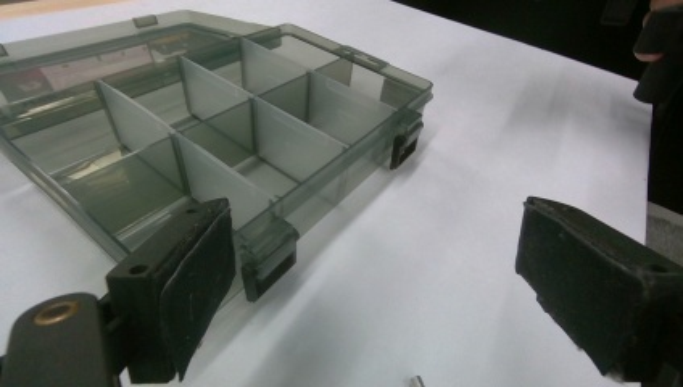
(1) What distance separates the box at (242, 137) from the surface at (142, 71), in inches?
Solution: 2.7 in
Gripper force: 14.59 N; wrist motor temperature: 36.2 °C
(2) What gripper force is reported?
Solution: The reported gripper force is 14.59 N.
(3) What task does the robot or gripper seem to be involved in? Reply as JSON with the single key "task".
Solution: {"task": "working with a clear divided storage box, perhaps putting small items in it or handling it"}
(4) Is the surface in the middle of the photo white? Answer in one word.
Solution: Yes
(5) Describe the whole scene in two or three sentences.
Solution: A translucent grey-green plastic organizer with several compartments sits on a white surface, towards the left. Two black gripper fingers reach in from the lower left and lower right. The background at the upper right is dark, and a small shiny piece of something shows at the bottom edge.
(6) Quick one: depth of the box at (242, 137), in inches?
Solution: 7.7 in
